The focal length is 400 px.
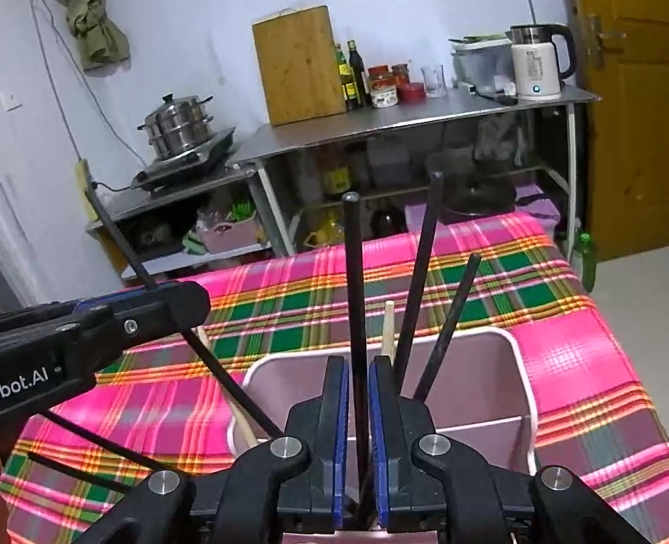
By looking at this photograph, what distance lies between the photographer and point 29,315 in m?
0.131

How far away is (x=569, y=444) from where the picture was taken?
24.5cm

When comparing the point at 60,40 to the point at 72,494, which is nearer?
the point at 72,494

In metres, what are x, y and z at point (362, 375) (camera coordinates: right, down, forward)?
(0.008, 0.031, 0.116)

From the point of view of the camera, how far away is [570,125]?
1.020m

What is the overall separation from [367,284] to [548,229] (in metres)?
0.994

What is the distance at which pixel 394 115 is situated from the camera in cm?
119.6

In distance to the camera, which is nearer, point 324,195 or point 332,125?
point 332,125

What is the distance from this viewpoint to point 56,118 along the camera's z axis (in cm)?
113.3

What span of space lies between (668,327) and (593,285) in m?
0.350

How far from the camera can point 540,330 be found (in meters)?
0.351

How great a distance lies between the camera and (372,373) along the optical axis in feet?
0.361

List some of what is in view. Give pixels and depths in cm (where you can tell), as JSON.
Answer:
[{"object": "plaid tablecloth", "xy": [581, 366], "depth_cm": 29.8}, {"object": "black chopstick", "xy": [355, 289]}, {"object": "pink utensil holder", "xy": [491, 405], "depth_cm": 21.6}]

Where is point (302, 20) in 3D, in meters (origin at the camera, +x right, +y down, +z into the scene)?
(-0.133, -0.950, 1.276)

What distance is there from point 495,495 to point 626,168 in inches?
61.60

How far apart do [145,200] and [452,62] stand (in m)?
1.271

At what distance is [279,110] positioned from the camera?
4.863ft

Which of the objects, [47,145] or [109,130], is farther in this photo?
[109,130]
